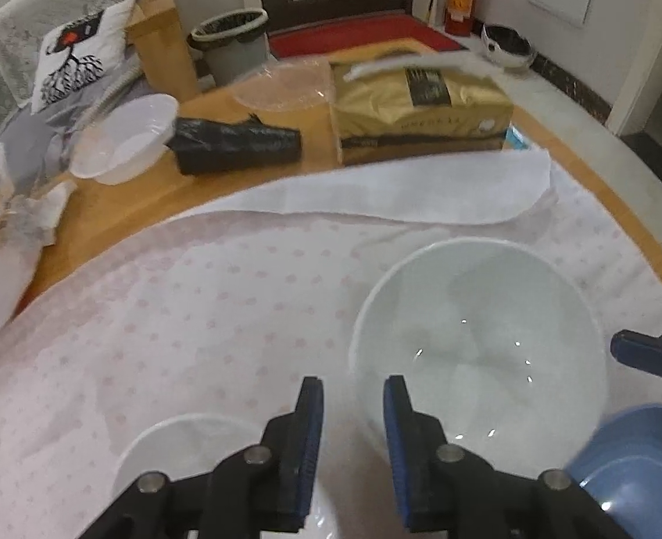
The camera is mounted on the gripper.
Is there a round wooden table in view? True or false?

true

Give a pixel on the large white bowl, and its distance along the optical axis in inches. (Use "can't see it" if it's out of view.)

(478, 354), 6.7 inches

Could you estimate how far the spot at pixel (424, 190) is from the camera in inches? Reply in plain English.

Depth: 10.7 inches.

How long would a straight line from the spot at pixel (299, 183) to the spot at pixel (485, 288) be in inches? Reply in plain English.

Close to 6.9 inches.

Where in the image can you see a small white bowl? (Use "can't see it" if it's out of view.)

(190, 447)

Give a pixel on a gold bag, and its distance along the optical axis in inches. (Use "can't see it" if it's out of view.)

(420, 103), 10.2 inches

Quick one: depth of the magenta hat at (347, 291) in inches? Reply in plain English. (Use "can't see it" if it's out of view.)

can't see it

